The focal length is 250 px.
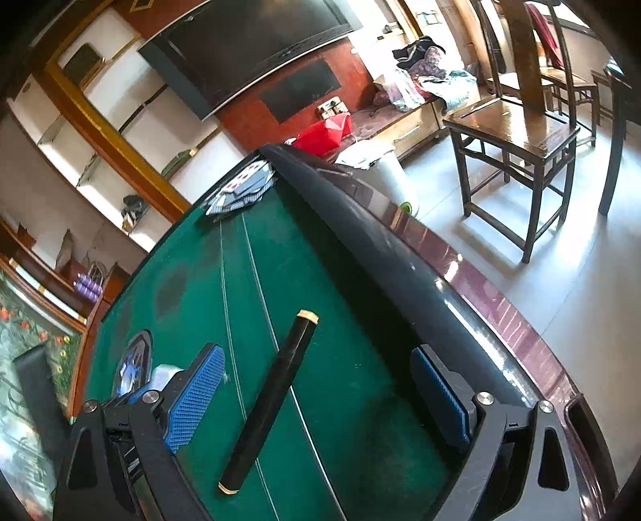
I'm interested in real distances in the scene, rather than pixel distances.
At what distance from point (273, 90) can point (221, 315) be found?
60.87 inches

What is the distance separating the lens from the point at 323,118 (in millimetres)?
1416

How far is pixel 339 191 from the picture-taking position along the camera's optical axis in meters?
0.249

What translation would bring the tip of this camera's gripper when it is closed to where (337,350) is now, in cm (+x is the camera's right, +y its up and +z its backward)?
(1.3, -1.2, -2.8)

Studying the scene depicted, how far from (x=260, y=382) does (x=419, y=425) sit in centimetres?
11.9

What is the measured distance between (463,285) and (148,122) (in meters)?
1.699

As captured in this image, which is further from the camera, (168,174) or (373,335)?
(168,174)

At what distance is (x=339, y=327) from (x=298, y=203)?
177mm

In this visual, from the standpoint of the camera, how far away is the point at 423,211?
1.151 metres

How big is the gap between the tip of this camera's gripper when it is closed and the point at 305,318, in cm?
4.3

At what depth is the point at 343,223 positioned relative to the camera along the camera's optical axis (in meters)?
0.207

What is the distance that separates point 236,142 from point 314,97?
60.4 centimetres

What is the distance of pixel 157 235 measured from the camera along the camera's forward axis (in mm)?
1403

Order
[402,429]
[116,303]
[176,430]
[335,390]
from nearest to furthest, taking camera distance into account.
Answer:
[176,430], [402,429], [335,390], [116,303]

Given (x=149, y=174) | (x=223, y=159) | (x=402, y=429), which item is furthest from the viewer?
(x=223, y=159)

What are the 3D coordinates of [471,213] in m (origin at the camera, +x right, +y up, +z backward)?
(0.737, 0.302, -0.977)

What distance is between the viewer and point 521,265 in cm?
72.3

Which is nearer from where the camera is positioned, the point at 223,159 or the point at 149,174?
the point at 149,174

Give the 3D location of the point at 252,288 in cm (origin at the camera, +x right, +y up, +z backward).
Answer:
(-6.5, -1.2, -24.4)

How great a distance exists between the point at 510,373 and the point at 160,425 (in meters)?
0.153

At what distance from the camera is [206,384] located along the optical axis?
0.091 meters

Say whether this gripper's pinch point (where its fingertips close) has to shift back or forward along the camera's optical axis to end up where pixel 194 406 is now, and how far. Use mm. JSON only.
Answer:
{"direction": "back", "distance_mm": 52}

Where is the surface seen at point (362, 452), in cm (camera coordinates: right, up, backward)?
(2.6, -9.7, -11.0)

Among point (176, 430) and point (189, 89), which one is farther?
point (189, 89)

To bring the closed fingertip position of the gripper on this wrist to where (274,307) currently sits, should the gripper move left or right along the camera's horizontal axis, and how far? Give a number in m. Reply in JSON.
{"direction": "left", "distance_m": 0.038}

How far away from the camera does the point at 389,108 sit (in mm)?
1302

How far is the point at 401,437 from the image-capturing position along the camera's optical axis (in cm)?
10.5
